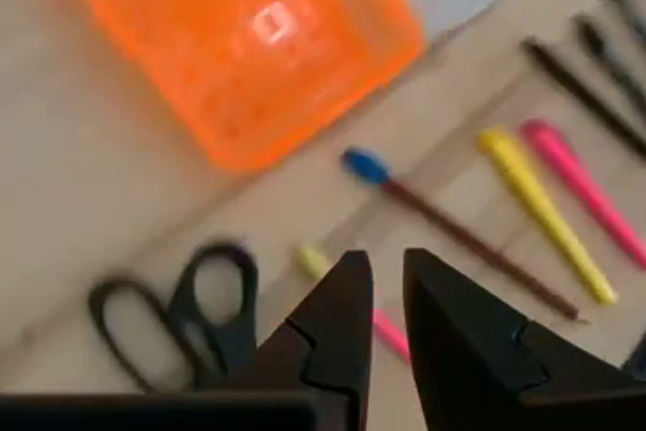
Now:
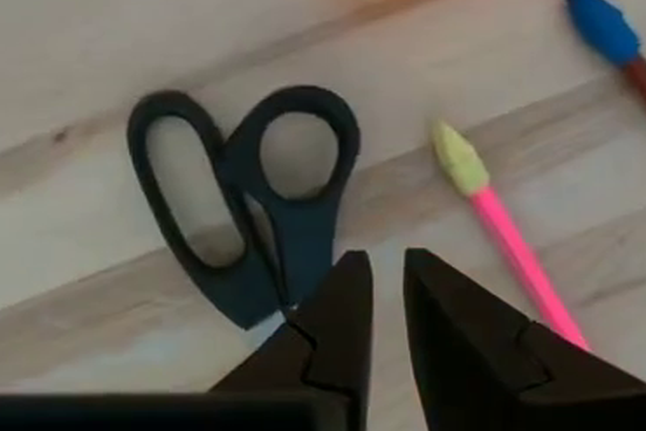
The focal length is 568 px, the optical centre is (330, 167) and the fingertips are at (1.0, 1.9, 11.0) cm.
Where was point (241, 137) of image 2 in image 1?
[180, 287]
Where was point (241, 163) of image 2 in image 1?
[184, 306]
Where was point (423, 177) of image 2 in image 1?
[298, 284]
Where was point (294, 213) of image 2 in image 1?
[226, 331]
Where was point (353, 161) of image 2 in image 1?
[256, 283]
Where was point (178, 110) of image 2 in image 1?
[128, 282]
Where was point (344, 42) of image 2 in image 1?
[227, 209]
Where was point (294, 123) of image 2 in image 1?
[210, 266]
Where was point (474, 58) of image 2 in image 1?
[305, 200]
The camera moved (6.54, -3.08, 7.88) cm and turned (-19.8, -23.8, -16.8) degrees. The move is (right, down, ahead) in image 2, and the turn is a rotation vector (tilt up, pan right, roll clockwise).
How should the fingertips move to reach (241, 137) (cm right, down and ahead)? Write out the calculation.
Match in image 1: (180, 287)
Lens distortion: small
With the camera's turn undone = (180, 287) rotated by (19.8, 23.8, 16.8) degrees = (421, 75)
Disparity in x = 421 − 241 = 180 px
Pixels from centre = 421 − 330 = 91 px
Depth = (focal length × move right − pixels from centre × move ahead) ÷ disparity = (568 × 6.54 − 91 × 7.88) ÷ 180 = (3714.72 − 717.08) ÷ 180 = 2997.64 ÷ 180 = 16.7 cm
Right of the camera = (x − centre x) × depth ÷ focal length = (241 − 330) × 16.7 ÷ 568 = -2.6 cm
Down from the camera = (y − centre y) × depth ÷ focal length = (137 − 167) × 16.7 ÷ 568 = -0.9 cm
From the fingertips = (right, down, depth) − fingertips = (-2.6, -0.9, 16.7) − (1.0, 1.9, 11.0) = (-3.6, -2.8, 5.7) cm
Between the fingers? no
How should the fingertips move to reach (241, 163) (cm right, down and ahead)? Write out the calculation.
Match in image 1: (184, 306)
Lens distortion: small
With the camera's turn undone = (184, 306) rotated by (19.8, 23.8, 16.8) degrees = (419, 94)
Disparity in x = 419 − 241 = 178 px
Pixels from centre = 419 − 330 = 89 px
Depth = (focal length × move right − pixels from centre × move ahead) ÷ disparity = (568 × 6.54 − 89 × 7.88) ÷ 178 = (3714.72 − 701.32) ÷ 178 = 3013.4 ÷ 178 = 16.9 cm
Right of the camera = (x − centre x) × depth ÷ focal length = (241 − 330) × 16.9 ÷ 568 = -2.6 cm
Down from the camera = (y − centre y) × depth ÷ focal length = (163 − 167) × 16.9 ÷ 568 = -0.1 cm
From the fingertips = (right, down, depth) − fingertips = (-2.6, -0.1, 16.9) − (1.0, 1.9, 11.0) = (-3.6, -2.0, 5.9) cm
Between the fingers? no
